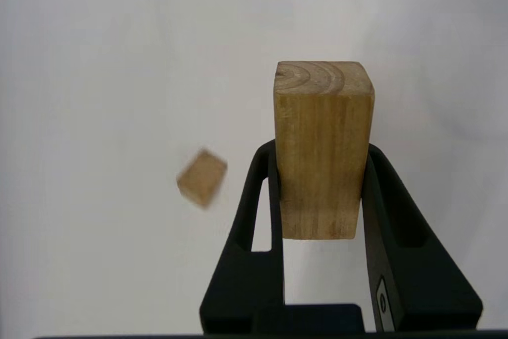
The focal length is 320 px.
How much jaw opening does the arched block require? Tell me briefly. Around 29 millimetres, I'd say.
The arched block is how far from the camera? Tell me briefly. 102 millimetres from the camera.
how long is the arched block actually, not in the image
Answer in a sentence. I'd say 65 millimetres.
